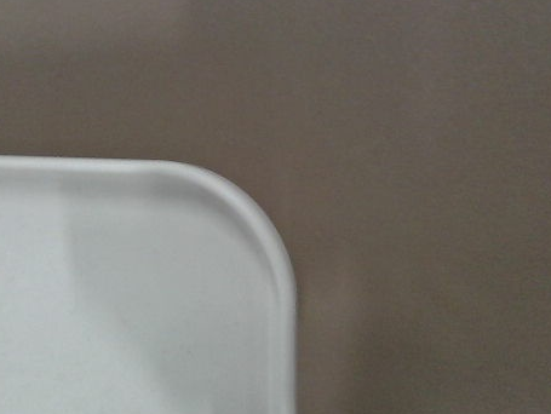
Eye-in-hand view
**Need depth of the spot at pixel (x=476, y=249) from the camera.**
20.2 cm

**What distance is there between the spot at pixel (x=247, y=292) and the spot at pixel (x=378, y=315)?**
5.0 cm

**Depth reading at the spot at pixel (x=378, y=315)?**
21.6 cm

